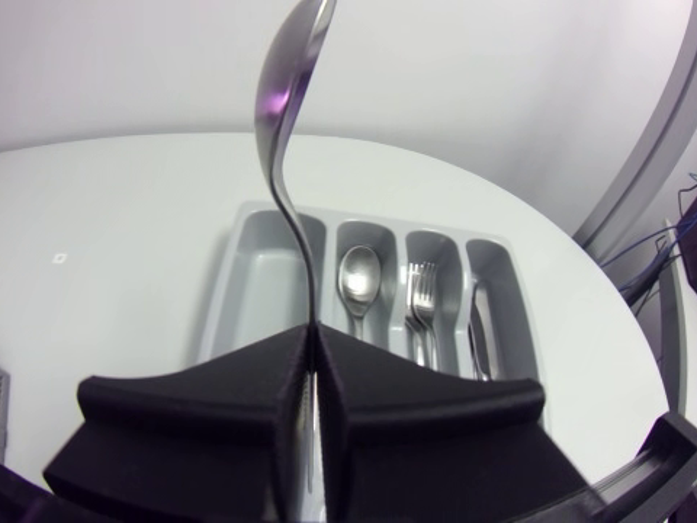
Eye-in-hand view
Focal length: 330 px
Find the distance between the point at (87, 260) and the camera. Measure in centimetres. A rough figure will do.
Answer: Maybe 28 centimetres.
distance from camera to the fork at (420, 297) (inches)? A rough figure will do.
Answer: About 13 inches from the camera.
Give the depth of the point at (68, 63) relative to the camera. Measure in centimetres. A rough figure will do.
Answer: Roughly 31 centimetres.
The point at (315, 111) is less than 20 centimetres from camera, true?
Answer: nope
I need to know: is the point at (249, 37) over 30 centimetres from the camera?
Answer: yep
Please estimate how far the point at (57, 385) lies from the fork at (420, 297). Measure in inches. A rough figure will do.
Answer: The distance is about 14 inches.
